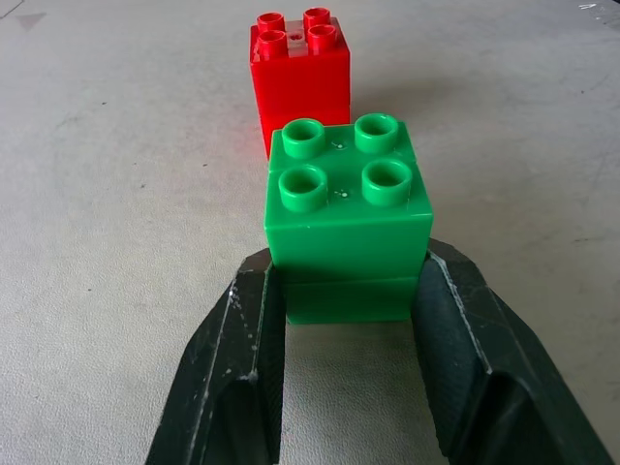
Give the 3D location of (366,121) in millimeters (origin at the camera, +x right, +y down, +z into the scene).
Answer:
(13, -26, 88)

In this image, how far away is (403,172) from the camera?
3.03 inches

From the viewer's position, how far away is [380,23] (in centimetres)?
21.4

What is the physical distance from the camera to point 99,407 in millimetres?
88

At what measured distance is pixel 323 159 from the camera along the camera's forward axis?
86mm

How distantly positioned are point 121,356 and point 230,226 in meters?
0.048

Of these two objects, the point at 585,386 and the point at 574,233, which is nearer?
the point at 585,386

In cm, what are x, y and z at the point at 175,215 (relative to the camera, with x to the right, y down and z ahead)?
(-4.5, -0.6, 12.7)

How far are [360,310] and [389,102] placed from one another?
0.099 m

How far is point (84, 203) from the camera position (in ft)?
0.445

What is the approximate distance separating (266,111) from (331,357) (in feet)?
0.259

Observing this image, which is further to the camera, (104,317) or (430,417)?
(104,317)

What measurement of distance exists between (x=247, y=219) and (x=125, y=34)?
19.3cm

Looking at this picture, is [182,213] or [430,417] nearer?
[430,417]

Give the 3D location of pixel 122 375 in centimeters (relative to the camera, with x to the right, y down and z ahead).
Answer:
(-4.6, 3.5, 9.2)

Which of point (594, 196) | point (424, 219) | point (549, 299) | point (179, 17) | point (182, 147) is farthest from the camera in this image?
point (179, 17)

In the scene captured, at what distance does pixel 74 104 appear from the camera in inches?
7.26

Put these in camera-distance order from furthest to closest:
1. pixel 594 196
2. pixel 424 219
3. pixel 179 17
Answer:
1. pixel 179 17
2. pixel 594 196
3. pixel 424 219

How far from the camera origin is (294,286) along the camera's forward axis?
0.301 feet

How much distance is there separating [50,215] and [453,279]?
0.438 ft

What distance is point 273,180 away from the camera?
0.084 metres

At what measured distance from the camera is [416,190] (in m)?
0.077

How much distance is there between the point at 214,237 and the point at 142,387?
4.7 cm
